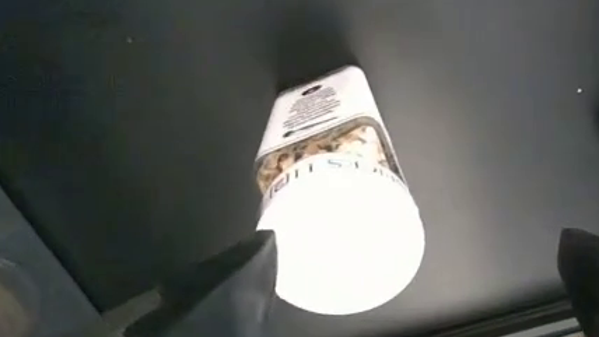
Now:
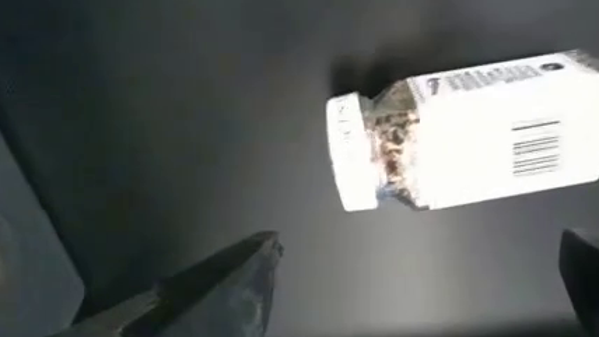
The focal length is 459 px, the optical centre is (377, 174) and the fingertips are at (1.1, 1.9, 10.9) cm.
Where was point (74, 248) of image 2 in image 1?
[88, 285]
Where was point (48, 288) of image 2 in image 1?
[65, 317]
